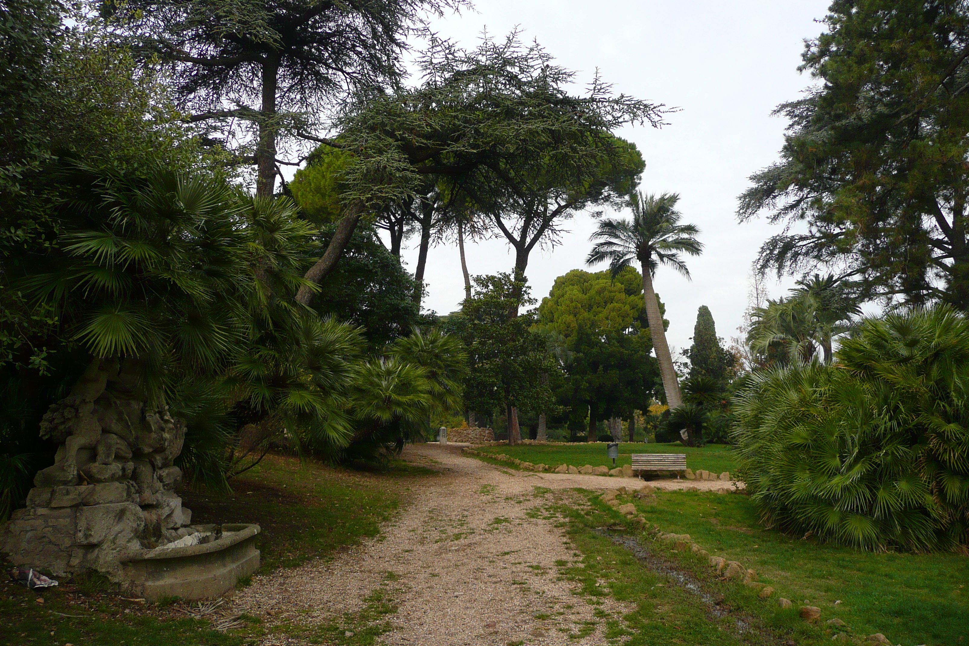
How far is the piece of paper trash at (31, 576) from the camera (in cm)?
458.6
